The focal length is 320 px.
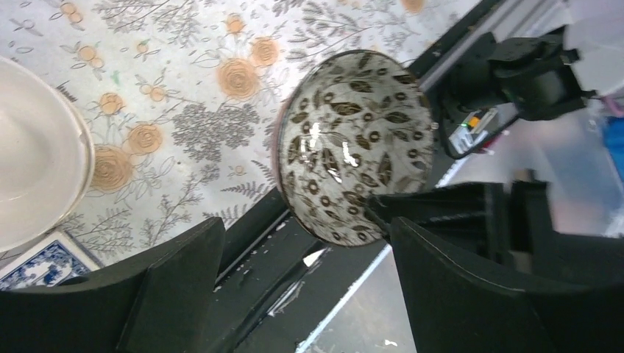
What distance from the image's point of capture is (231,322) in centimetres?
32.3

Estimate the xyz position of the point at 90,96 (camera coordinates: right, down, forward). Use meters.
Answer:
(-0.191, -0.071, 0.267)

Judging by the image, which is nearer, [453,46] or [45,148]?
[45,148]

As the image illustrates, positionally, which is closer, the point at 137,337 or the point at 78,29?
the point at 137,337

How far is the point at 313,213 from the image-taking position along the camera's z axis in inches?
7.88

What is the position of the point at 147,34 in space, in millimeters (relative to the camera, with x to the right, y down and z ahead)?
(-150, -132, 284)

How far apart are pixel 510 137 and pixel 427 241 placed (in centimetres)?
48.9

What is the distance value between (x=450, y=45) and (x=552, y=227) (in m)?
0.370

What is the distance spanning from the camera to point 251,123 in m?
0.326

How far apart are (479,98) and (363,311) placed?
1.006ft

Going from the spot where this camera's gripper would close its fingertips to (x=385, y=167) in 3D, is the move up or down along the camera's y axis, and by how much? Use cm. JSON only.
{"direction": "up", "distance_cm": 2.8}

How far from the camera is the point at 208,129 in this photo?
0.309 metres

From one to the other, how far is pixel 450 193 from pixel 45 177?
1.018ft

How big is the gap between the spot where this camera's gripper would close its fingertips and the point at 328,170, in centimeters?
8.5

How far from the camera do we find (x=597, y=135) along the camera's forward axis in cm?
60.7

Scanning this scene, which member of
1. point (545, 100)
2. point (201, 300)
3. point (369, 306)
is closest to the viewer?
point (201, 300)

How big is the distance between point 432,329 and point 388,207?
11.5cm

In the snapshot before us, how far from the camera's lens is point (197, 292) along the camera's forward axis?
11.1 centimetres

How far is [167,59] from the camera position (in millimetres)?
291

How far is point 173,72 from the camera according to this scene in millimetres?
294

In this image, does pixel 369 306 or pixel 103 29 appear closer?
pixel 103 29

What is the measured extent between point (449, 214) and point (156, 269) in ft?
0.539

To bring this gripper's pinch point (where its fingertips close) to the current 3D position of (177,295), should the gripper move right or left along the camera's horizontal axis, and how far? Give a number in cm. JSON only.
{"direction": "left", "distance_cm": 3.9}

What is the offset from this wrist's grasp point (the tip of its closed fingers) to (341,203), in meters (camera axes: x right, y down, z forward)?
(0.022, -0.002, 0.074)

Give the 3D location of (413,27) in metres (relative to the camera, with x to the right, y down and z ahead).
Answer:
(0.130, -0.199, 0.411)

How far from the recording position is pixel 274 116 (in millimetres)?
336

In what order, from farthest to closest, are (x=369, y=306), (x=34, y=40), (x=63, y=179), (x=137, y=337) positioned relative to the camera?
(x=369, y=306) → (x=34, y=40) → (x=63, y=179) → (x=137, y=337)
